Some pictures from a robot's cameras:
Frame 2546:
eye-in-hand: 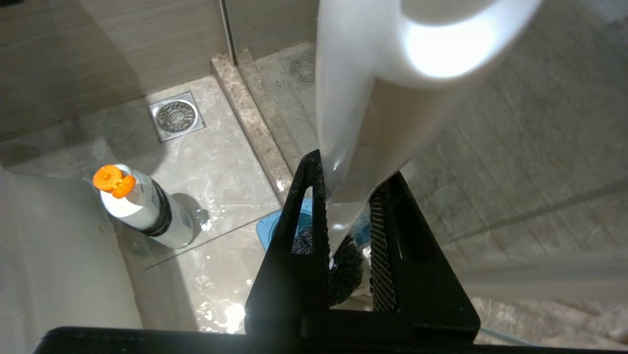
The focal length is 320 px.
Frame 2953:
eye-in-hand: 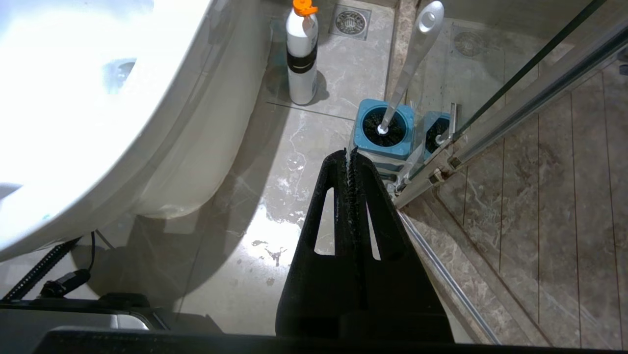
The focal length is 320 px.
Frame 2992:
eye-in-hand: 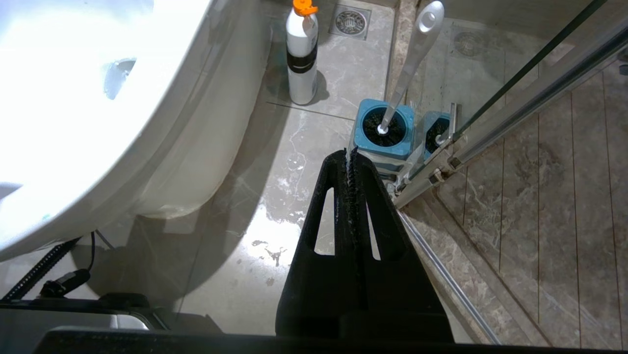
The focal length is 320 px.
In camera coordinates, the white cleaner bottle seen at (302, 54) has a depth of 589 mm.
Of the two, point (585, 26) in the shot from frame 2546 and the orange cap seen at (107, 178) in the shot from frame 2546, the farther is point (585, 26) in the shot from frame 2546.
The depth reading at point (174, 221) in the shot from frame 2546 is 494 mm.
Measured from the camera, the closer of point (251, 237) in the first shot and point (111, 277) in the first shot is point (111, 277) in the first shot.
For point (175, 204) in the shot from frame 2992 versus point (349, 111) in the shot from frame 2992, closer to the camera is point (175, 204) in the shot from frame 2992.
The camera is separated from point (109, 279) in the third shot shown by 640 mm.
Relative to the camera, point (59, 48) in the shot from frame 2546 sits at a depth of 520 mm.
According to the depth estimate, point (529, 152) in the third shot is 741 mm from the camera.
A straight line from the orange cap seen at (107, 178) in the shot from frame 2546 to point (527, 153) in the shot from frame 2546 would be 842 mm long.
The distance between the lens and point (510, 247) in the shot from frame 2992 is 668 mm.
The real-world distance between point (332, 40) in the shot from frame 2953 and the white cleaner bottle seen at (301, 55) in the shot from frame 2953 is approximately 277 mm.
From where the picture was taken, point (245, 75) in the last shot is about 663 mm away.
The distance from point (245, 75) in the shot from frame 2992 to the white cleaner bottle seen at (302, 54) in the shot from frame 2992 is 145 mm.
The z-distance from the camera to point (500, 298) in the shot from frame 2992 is 617 mm.
